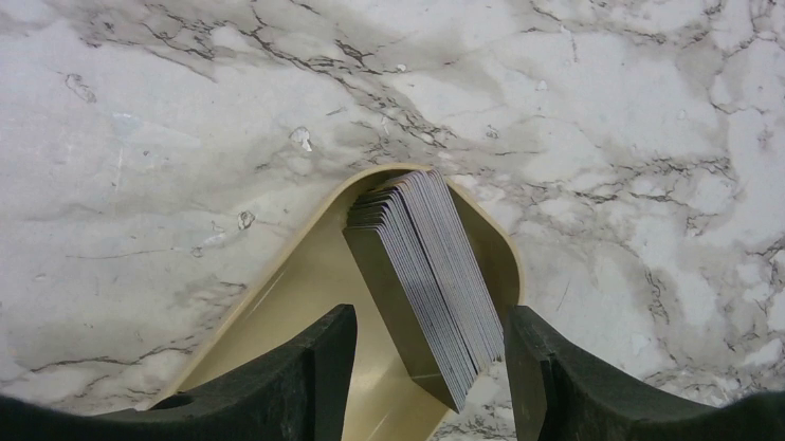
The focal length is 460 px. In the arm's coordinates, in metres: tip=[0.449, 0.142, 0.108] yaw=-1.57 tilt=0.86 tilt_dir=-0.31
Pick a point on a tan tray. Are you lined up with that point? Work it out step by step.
Tan tray: at (312, 279)
Going straight down, the gripper lands at: (406, 299)
Gap right in the image ≈ -0.032 m
Gap up in the image ≈ 0.003 m
Image right, in the arm's axes = (cos(yaw), sin(yaw)) = (cos(-1.57), sin(-1.57)) = (0.001, -1.000)
Image up, in the arm's axes = (-sin(yaw), cos(yaw)) = (1.000, 0.001)
Move = gap right × image right + gap up × image up = -0.032 × (0.001, -1.000) + 0.003 × (1.000, 0.001) = (0.003, 0.032) m
Target = tip + move = (0.449, 0.142) + (0.003, 0.032) = (0.452, 0.174) m
Distance to move = √(0.003² + 0.032²) = 0.032 m
Lined up (within 0.02 m)? 0.032 ≥ 0.02, so no
